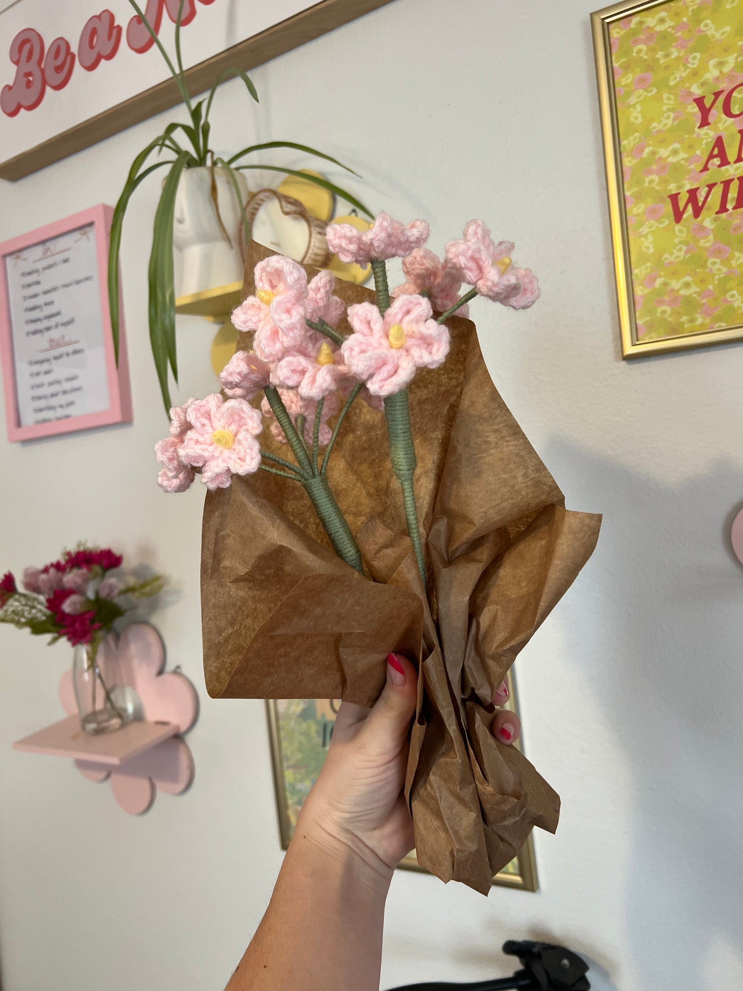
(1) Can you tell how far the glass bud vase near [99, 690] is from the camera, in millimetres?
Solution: about 954 millimetres
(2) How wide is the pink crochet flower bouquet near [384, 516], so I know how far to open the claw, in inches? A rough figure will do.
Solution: about 8 inches
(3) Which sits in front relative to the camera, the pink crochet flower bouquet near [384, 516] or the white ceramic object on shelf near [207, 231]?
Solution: the pink crochet flower bouquet
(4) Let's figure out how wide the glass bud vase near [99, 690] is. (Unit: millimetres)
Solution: about 57 millimetres
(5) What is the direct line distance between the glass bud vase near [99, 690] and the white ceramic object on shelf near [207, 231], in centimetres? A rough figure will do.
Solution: about 55 centimetres
